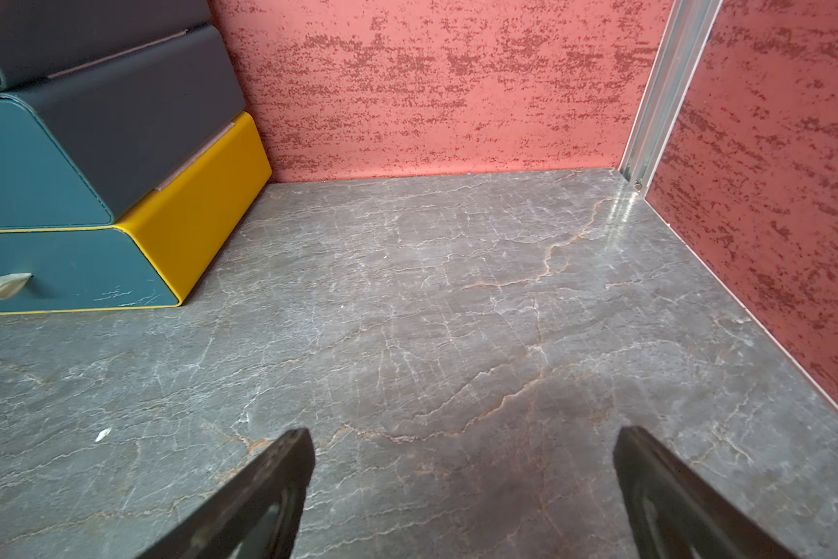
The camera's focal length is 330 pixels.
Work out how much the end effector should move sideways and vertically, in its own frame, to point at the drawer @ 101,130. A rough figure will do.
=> 22 cm left, then 7 cm up.
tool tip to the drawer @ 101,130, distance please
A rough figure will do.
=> About 27 cm.
